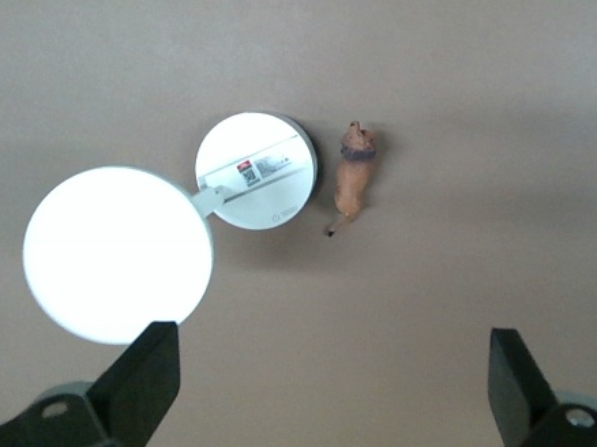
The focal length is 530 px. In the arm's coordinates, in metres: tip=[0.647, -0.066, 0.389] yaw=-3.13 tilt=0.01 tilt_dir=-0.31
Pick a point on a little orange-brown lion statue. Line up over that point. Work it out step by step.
Little orange-brown lion statue: at (356, 166)
Where the gripper would land: (362, 192)
Error right in the image ≈ -0.005 m
Error up in the image ≈ 0.027 m
Image right, in the arm's axes = (cos(yaw), sin(yaw)) = (cos(-3.13), sin(-3.13)) = (-1.000, -0.012)
Image up, in the arm's axes = (-sin(yaw), cos(yaw)) = (0.012, -1.000)
Move = error right × image right + error up × image up = -0.005 × (-1.000, -0.012) + 0.027 × (0.012, -1.000) = (0.005, -0.027) m
Goal = tip + move = (0.647, -0.066) + (0.005, -0.027) = (0.652, -0.093) m
Length of the move = √(0.005² + (-0.027)²) = 0.027 m
Lined up before moving (within 0.02 m)? 0.027 ≥ 0.02, so no
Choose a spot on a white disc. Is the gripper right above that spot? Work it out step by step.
White disc: at (116, 251)
Where the gripper would land: (362, 192)
Error right in the image ≈ -0.154 m
Error up in the image ≈ -0.009 m
Image right, in the arm's axes = (cos(yaw), sin(yaw)) = (cos(-3.13), sin(-3.13)) = (-1.000, -0.012)
Image up, in the arm's axes = (-sin(yaw), cos(yaw)) = (0.012, -1.000)
Move = error right × image right + error up × image up = -0.154 × (-1.000, -0.012) + (-0.009) × (0.012, -1.000) = (0.154, 0.011) m
Goal = tip + move = (0.647, -0.066) + (0.154, 0.011) = (0.801, -0.055) m
Length of the move = √(0.154² + 0.011²) = 0.154 m
Lined up (within 0.02 m)? 0.154 ≥ 0.02, so no
